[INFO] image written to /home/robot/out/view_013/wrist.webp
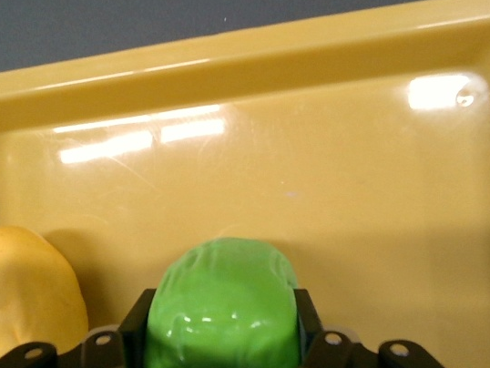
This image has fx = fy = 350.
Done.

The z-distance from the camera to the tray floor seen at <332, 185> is 18.0 cm.
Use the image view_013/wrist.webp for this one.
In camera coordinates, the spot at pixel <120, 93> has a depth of 18.2 cm.
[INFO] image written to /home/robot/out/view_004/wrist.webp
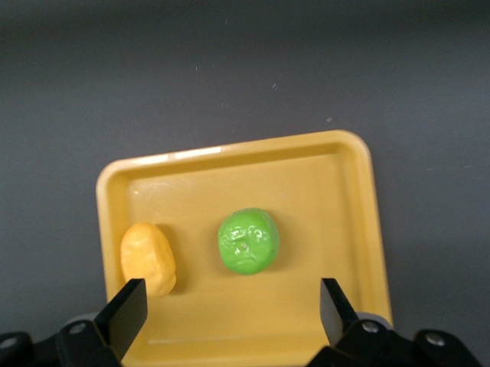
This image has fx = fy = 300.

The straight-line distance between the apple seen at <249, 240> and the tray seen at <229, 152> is 11.1 cm.
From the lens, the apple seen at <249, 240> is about 30.5 cm away.
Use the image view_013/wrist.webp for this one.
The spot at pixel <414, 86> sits 17.5 cm from the camera.
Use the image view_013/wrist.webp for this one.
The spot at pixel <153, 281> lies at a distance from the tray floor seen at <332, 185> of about 10.9 cm.
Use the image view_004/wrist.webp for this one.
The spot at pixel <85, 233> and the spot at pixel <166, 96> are 21.2 cm apart.
